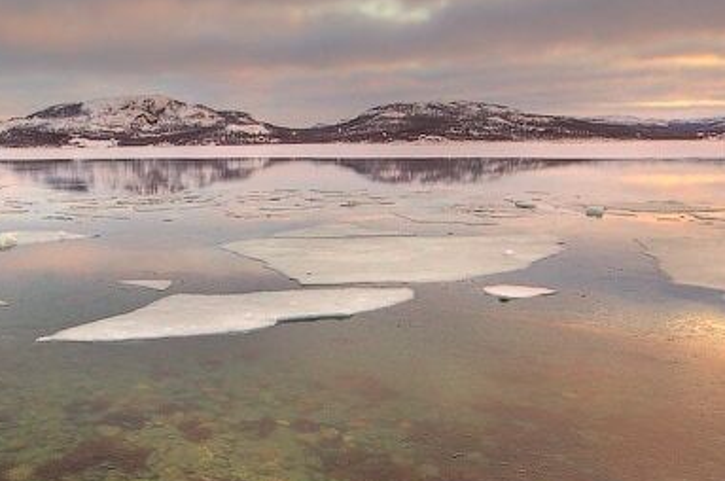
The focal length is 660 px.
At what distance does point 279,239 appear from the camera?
16.8m

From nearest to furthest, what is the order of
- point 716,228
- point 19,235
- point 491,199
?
point 19,235
point 716,228
point 491,199

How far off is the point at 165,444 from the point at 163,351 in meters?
2.54

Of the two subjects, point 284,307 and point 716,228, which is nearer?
point 284,307

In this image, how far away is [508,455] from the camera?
5.74 meters

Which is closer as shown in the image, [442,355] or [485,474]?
[485,474]

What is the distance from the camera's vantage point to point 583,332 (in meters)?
9.68

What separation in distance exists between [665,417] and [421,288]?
5.67m

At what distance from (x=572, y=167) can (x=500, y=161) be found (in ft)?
36.5

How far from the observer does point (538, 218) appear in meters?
23.3

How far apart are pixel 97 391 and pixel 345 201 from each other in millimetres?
22335

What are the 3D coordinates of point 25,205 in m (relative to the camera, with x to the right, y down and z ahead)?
(-13.83, -1.55, 25.22)

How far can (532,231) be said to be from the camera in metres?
19.8

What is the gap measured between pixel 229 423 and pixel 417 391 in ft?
6.89

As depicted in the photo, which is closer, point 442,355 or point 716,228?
point 442,355

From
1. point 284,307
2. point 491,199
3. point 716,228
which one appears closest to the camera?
point 284,307

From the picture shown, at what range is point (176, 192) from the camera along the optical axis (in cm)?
3319

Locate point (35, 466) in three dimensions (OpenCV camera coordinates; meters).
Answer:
(-2.64, 1.82, 4.71)

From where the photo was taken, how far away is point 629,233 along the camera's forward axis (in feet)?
65.1

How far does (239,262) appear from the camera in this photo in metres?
13.8

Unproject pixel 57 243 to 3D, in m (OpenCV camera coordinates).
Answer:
(-7.75, 0.01, 15.67)

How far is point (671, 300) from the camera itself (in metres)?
11.8

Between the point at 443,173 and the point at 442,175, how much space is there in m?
2.38
